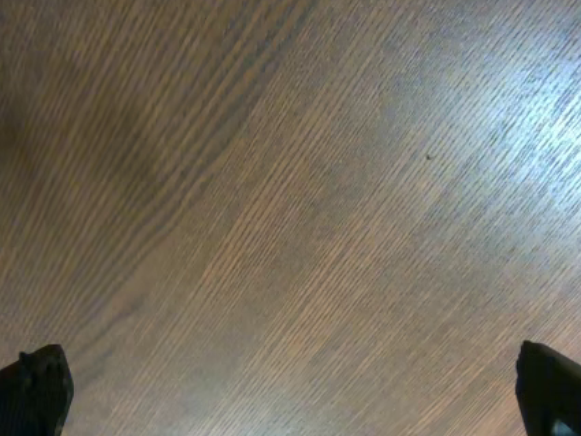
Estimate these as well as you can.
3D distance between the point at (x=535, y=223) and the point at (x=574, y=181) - 1.1 in
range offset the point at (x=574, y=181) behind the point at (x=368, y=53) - 1.2 in
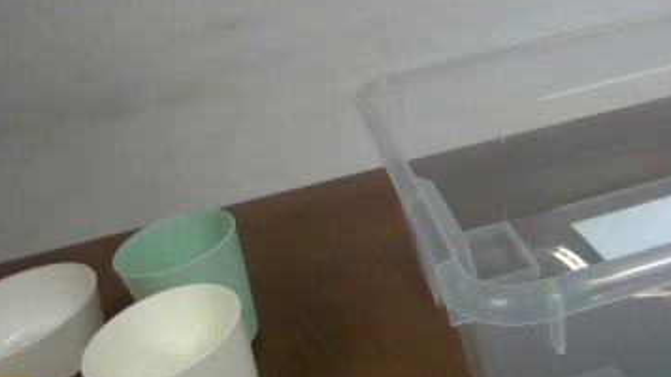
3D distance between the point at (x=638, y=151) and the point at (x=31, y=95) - 20.2 in
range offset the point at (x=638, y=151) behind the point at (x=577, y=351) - 9.8 in
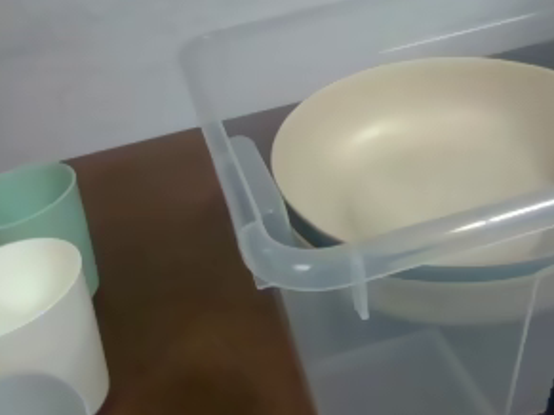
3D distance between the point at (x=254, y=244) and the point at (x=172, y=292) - 8.7 in
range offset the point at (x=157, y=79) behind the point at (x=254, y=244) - 15.4 in
